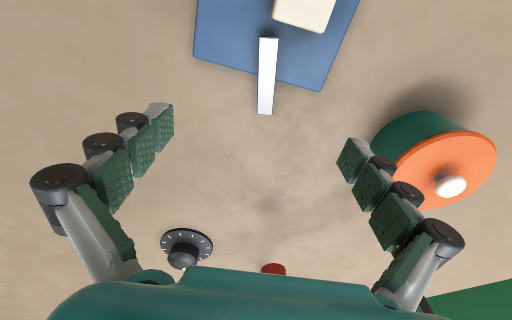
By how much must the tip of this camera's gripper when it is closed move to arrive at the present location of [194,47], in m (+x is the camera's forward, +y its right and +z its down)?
(0.080, -0.068, -0.101)

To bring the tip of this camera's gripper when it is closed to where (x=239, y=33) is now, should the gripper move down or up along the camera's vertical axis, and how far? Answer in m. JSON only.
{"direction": "up", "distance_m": 0.111}

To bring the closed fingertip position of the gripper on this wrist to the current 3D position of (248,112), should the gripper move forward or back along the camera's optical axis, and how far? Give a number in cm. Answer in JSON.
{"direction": "forward", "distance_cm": 13.0}

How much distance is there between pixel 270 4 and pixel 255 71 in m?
0.062

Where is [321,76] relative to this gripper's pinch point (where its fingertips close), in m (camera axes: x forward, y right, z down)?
(0.094, 0.070, -0.076)

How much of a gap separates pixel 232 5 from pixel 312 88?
0.117 m

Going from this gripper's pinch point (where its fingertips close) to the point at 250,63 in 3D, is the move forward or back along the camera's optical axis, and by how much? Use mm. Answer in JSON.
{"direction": "forward", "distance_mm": 87}

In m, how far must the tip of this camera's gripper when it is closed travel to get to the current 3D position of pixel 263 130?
0.146

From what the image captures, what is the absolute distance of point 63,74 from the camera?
25.5 centimetres

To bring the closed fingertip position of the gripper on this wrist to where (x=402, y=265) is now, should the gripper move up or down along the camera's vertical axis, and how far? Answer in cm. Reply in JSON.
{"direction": "down", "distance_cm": 5.1}

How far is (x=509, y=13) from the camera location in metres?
0.215

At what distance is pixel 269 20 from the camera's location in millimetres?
213

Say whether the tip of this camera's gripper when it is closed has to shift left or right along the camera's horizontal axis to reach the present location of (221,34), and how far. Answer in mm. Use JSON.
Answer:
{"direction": "left", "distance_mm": 38}

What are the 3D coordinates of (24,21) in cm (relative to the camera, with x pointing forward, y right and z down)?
(22.6, -24.0, -14.3)

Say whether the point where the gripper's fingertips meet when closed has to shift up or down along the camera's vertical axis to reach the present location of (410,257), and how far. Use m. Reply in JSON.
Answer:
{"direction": "down", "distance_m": 0.050}

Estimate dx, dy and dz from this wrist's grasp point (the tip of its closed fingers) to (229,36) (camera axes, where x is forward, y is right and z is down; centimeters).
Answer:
(7.3, -3.0, -10.9)

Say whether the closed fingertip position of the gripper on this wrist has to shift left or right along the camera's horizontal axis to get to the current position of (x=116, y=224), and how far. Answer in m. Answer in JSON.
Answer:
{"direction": "left", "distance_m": 0.044}

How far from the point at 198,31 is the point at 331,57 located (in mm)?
140

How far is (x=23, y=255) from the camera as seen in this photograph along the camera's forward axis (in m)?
0.473

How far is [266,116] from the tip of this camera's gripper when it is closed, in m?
0.139
